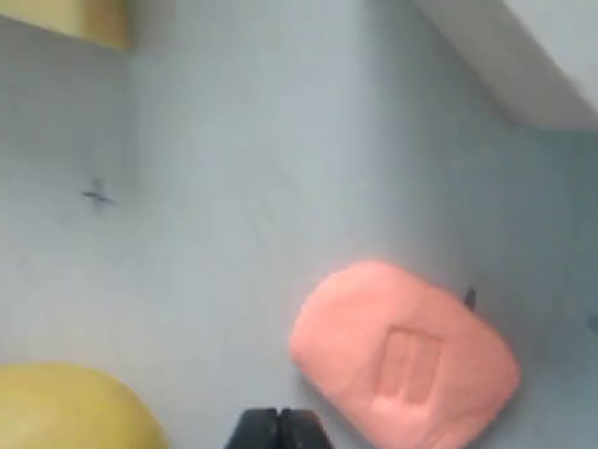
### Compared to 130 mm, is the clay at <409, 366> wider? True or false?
false

